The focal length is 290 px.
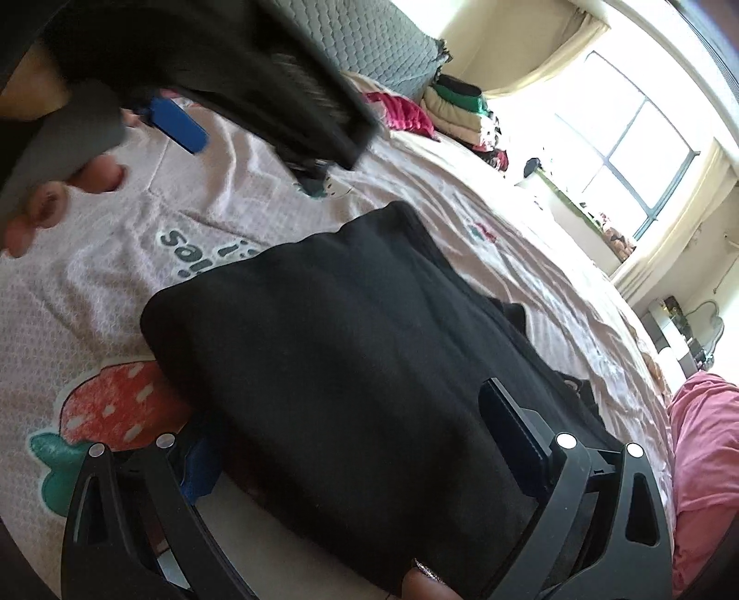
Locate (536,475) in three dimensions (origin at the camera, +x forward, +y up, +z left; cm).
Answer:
(6.1, -5.1, -5.0)

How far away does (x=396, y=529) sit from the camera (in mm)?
77

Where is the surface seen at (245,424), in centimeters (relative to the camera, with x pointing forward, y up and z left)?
(7.8, -3.9, 3.9)

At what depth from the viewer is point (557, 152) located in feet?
7.443

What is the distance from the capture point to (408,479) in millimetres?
91

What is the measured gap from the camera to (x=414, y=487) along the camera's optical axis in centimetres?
9.0

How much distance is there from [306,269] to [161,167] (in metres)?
0.184

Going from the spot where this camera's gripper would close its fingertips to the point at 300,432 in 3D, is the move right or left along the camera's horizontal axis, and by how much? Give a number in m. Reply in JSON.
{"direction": "left", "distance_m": 0.023}

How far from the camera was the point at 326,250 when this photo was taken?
0.147 metres

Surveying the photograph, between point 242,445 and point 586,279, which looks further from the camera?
point 586,279

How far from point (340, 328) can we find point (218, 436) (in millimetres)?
64

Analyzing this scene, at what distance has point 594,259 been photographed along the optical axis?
2066mm

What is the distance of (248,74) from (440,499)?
15.6 cm

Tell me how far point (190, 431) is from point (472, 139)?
183.5cm

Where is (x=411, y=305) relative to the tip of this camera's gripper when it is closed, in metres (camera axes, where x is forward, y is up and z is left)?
(0.027, 0.035, -0.023)

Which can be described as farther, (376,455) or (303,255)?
(303,255)

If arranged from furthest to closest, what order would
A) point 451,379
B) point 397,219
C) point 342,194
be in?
point 342,194
point 397,219
point 451,379

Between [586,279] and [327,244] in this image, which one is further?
[586,279]

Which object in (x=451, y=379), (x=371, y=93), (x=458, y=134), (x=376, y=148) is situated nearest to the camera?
(x=451, y=379)

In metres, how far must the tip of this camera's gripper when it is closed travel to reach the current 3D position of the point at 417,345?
0.029

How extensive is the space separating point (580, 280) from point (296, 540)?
0.853 metres

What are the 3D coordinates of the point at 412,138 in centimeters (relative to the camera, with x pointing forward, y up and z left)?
(76.6, 50.8, -13.8)

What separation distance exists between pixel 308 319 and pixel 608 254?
9.932 feet

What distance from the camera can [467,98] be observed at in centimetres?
133.1

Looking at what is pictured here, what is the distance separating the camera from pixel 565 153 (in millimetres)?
2217

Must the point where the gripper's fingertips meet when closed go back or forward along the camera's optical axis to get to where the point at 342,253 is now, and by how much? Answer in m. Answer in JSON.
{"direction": "forward", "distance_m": 0.023}

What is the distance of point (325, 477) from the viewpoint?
0.080 meters
